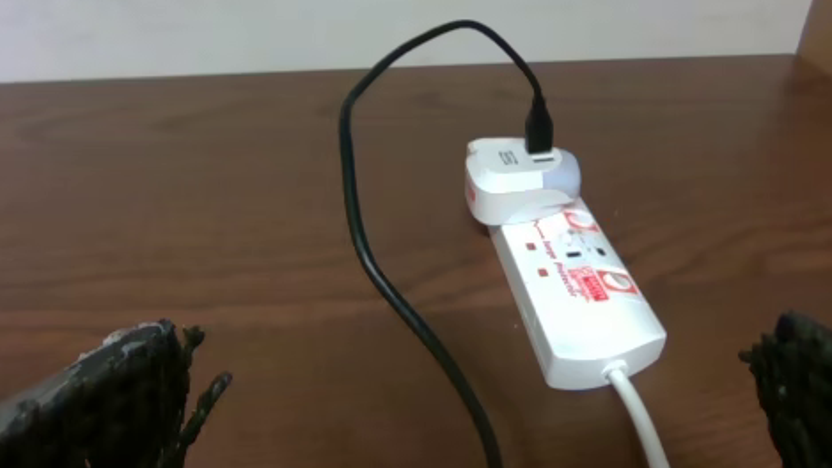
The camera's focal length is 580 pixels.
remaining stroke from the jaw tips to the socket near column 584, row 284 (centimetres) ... 18.6
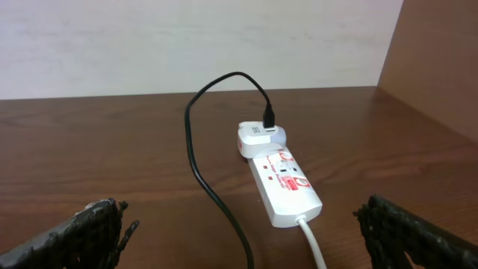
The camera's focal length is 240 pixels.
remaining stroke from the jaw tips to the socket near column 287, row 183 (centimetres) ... 18.5
